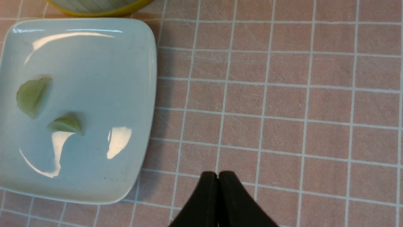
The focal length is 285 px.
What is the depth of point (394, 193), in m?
0.293
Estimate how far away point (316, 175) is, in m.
0.312
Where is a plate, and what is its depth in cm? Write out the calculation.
Location: (94, 63)
Edge pixels: (78, 18), (78, 202)
Size in pixels = 202 - 18 = 184 px
True size: about 24.2 cm
Distance from the camera = focal length * true size / size in pixels = 285 * 24.2 / 184 = 37.5 cm
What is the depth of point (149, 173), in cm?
35.2
